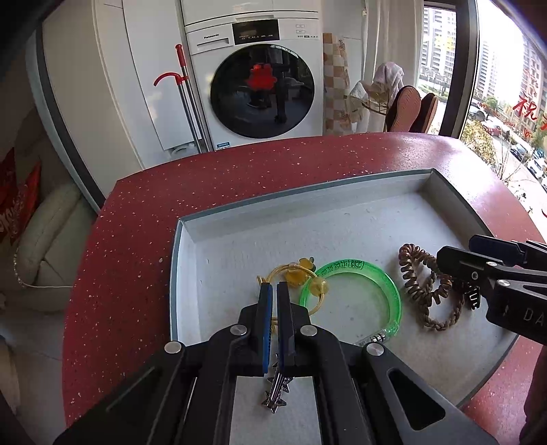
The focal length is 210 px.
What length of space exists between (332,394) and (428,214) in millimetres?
225

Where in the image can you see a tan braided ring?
(439, 326)

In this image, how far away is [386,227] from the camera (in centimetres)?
18.5

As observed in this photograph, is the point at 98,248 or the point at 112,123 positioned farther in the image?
the point at 112,123

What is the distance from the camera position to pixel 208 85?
0.733m

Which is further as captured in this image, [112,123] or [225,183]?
[112,123]

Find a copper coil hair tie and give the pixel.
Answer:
(410, 274)

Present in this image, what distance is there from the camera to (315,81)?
0.830m

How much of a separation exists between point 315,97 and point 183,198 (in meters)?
0.972

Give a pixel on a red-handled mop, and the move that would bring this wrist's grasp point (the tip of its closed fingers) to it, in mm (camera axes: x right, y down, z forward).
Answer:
(181, 86), offset (-335, -562, 431)

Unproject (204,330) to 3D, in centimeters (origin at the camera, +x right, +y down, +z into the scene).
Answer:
(-5.4, 7.2, 14.1)

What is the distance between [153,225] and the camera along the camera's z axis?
0.221 m

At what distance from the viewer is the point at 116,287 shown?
0.172 metres

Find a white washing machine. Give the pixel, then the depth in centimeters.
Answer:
[260, 82], 76.9 centimeters

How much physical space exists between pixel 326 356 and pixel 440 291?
0.121m

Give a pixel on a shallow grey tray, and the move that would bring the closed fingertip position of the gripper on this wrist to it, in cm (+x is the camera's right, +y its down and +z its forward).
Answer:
(308, 199), offset (3.0, -6.6, 5.8)

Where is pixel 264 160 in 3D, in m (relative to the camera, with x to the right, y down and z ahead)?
(-0.015, -0.103, 0.281)

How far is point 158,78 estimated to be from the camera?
1.657ft

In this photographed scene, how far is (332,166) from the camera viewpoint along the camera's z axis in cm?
25.9

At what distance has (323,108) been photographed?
1.000 metres

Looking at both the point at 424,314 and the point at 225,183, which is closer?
the point at 424,314

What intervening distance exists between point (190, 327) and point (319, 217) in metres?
0.147

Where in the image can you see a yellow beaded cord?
(297, 274)
